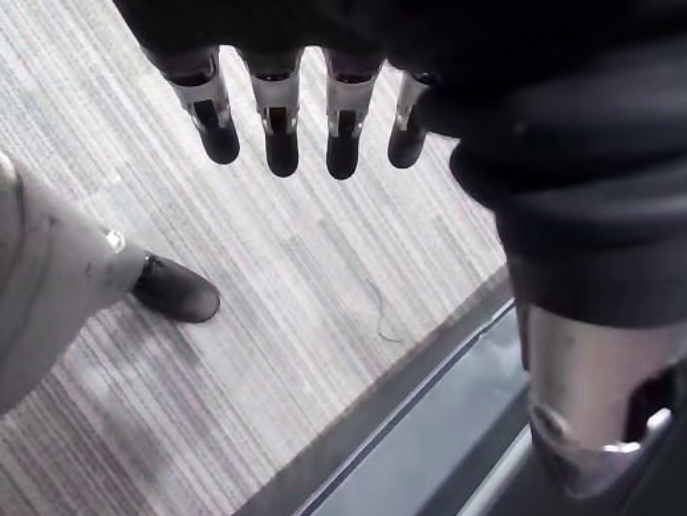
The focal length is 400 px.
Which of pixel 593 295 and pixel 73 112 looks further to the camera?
pixel 73 112

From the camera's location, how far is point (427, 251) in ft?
2.373

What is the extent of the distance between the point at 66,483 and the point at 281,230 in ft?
1.390

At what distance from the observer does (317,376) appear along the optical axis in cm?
60.7

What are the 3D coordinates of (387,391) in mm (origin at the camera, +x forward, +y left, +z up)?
(586, -65, -194)

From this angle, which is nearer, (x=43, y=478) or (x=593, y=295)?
(x=593, y=295)

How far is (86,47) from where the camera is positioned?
55.6cm

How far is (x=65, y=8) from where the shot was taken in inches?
21.72

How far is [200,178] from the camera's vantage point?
59.2cm

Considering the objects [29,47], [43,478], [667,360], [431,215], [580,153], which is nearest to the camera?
[580,153]

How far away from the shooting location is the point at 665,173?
58 millimetres

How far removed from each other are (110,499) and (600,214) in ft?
2.004

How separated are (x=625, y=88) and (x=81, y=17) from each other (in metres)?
0.718

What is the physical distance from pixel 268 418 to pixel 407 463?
0.203 m

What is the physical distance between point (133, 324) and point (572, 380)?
0.554 m

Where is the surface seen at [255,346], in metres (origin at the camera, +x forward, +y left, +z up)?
(0.581, 0.128, -0.129)

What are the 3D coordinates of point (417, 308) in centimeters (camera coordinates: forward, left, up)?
(69.4, -12.7, -8.6)

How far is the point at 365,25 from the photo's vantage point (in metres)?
0.069

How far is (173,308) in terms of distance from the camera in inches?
20.79

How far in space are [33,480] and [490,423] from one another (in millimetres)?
567

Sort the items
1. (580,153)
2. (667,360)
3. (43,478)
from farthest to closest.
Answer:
(43,478), (667,360), (580,153)

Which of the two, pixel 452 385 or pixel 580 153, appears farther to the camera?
pixel 452 385

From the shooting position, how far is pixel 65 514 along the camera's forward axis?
1.514 feet
